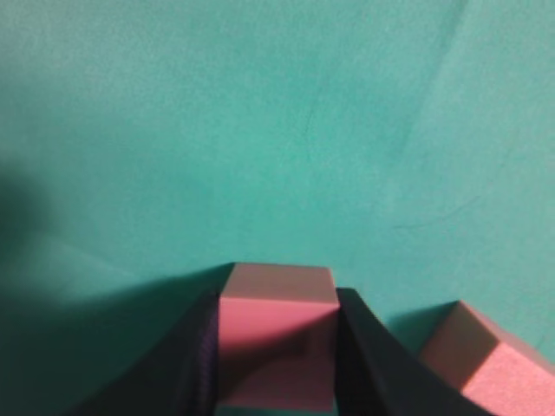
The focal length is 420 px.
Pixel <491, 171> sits 0.127 m from the camera.
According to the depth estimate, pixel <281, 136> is 0.131 m from the camera.
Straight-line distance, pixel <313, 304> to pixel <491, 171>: 0.069 m.
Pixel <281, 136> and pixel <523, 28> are 0.075 m apart.
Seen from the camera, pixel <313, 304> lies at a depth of 0.102 m.
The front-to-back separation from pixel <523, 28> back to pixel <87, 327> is 0.022 m.
